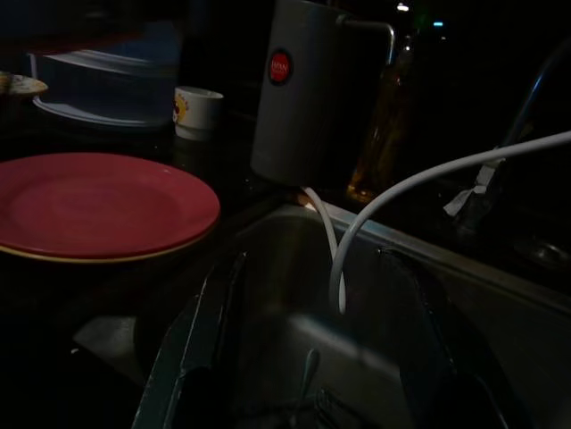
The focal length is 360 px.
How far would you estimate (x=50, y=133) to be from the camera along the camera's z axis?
1.690ft

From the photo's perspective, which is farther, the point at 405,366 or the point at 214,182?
the point at 214,182

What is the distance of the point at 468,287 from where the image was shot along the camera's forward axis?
0.477m

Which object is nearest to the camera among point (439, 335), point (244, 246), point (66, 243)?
point (439, 335)

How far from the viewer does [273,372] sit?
1.679 feet

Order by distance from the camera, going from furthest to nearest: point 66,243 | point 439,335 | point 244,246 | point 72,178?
point 244,246 > point 72,178 > point 66,243 > point 439,335

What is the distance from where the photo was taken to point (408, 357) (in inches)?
3.26

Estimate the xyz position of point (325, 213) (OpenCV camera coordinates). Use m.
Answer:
(0.058, 0.011, 0.534)

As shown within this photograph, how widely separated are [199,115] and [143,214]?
0.312 m

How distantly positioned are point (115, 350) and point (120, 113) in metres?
0.462

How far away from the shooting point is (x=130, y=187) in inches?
16.13

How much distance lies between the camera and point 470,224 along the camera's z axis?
20.12 inches

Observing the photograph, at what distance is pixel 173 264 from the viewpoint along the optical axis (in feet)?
1.142

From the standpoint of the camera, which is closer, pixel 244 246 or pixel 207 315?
pixel 207 315

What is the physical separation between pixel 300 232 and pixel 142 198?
23.2 centimetres

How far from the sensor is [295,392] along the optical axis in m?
0.493

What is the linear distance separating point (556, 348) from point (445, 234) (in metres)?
0.187

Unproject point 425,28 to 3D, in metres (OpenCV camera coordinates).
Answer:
(0.184, -0.235, 0.476)

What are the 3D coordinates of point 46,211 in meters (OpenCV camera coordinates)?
(-0.219, 0.005, 0.326)

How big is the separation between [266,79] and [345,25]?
0.423 feet

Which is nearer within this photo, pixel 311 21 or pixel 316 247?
pixel 311 21

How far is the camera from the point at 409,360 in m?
0.082

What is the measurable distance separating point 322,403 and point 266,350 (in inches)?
4.20
